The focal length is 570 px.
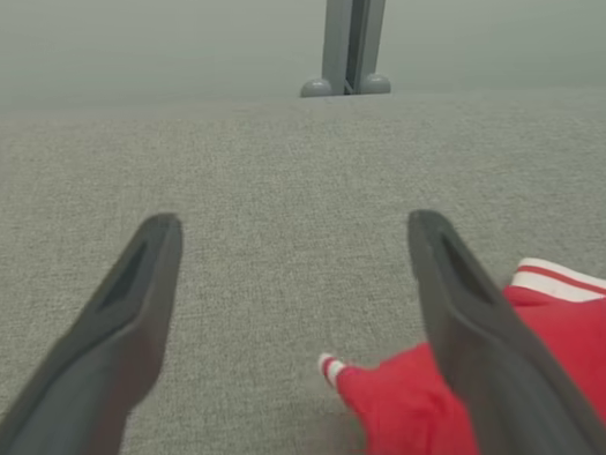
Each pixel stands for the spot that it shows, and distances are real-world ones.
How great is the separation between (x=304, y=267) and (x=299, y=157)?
9.8cm

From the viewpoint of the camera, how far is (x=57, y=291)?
249 millimetres

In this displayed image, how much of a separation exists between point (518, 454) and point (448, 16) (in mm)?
689

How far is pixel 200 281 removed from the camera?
0.25 metres

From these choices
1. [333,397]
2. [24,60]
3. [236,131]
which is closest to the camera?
[333,397]

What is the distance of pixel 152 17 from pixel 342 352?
0.53m

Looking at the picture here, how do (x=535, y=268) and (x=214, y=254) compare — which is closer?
(x=535, y=268)

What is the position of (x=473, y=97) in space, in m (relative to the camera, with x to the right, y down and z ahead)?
(0.131, -0.100, 0.427)

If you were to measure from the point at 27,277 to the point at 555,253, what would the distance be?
24.6 cm

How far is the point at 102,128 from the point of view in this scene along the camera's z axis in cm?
37.3

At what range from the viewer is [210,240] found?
274mm

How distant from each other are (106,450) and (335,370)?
10.8 centimetres

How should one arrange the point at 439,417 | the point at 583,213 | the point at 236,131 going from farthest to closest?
1. the point at 236,131
2. the point at 583,213
3. the point at 439,417

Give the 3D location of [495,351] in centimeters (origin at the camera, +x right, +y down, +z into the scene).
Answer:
(2.6, 1.6, 7.6)

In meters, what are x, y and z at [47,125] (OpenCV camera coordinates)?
(-0.173, -0.069, 0.377)

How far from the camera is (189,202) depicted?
0.980 feet

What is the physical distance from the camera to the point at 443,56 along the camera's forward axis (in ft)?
2.33

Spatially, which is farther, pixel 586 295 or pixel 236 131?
pixel 236 131

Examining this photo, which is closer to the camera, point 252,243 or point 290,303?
point 290,303

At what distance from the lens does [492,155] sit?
34.3 cm

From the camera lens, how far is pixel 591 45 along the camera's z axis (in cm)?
71.5

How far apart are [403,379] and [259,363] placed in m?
0.07

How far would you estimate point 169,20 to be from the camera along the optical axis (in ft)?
2.06
